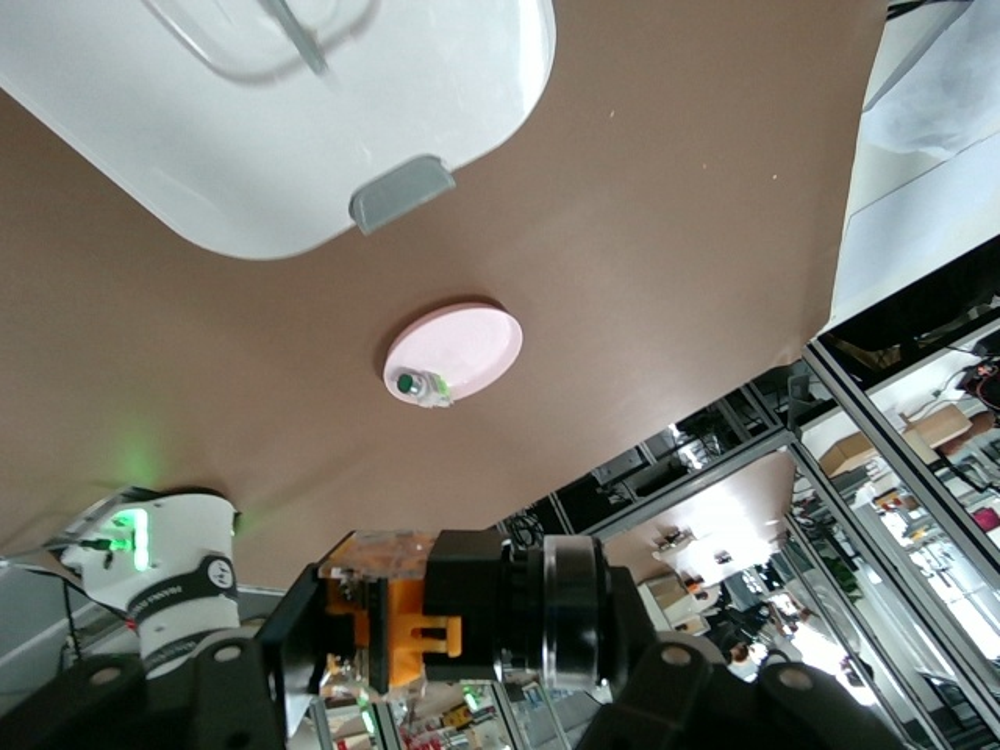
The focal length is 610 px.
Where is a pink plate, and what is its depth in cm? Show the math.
Pixel: (466, 342)
Edge pixels: (385, 384), (517, 323)
Span in the image = √((517 - 385)² + (384 - 323)²) = 145 px
Real span ≈ 18.1 cm
Distance = focal length × real span / span in the image = 610 × 18.1 / 145 = 76.1 cm
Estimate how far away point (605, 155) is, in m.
0.61
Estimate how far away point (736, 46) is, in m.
0.56
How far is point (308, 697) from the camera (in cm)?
13.4
